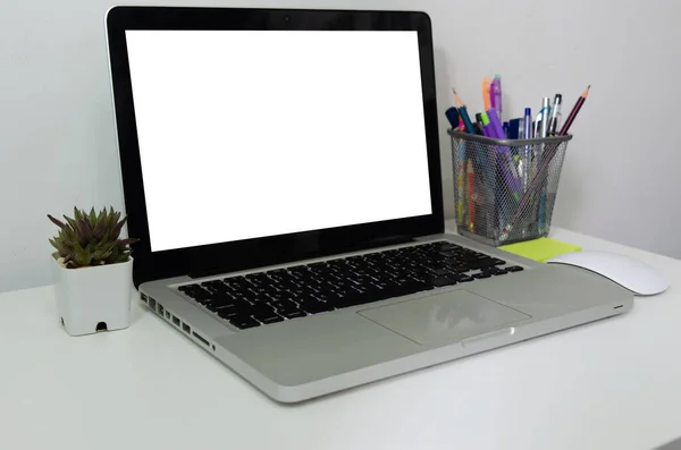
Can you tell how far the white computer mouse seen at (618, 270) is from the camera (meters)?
0.921 m

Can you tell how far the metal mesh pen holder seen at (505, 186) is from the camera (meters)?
1.035 m

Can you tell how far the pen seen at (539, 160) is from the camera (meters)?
1.036 m

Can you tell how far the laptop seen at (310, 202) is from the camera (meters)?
0.963 m

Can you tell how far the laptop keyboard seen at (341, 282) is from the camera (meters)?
0.888 m

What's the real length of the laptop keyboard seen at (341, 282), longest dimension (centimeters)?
26.6 cm

